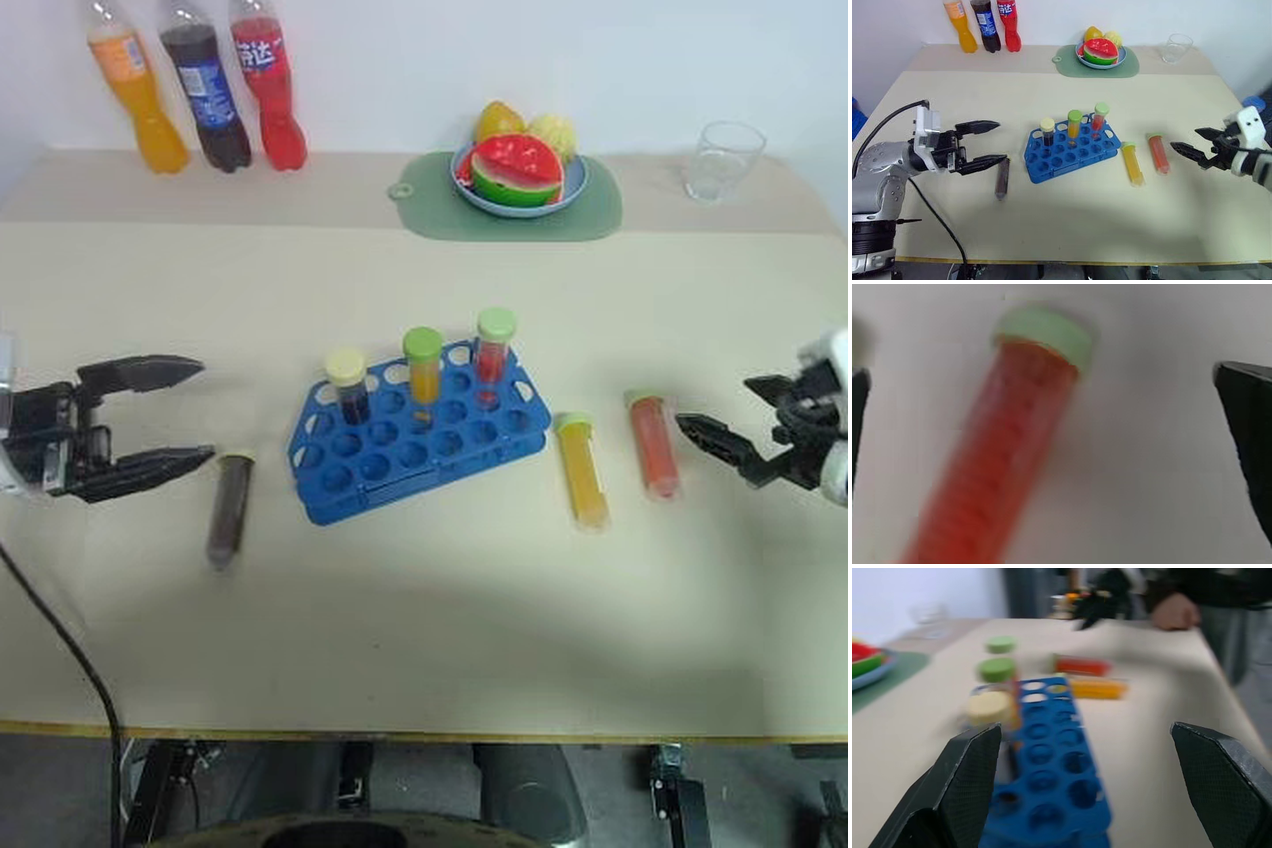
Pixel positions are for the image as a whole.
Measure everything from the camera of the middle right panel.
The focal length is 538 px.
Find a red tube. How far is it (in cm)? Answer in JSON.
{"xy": [985, 461], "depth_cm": 16.6}
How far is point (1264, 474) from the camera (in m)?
0.085
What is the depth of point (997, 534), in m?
0.162
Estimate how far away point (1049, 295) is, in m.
0.204
